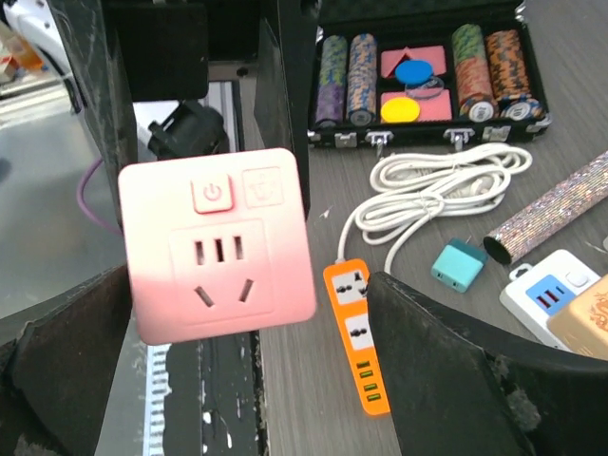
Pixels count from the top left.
To get the white power strip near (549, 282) out of the picture by the longest sideways route, do I slide it left or right? Answer: left
Which way would a fan aimed from the white power strip at the pink plug push the air, right or left as seen by the camera? Answer: left
Advising a photographer using on-camera flash on two matching objects: which risks being underexposed, the pink plug or the white power strip? Answer: the white power strip
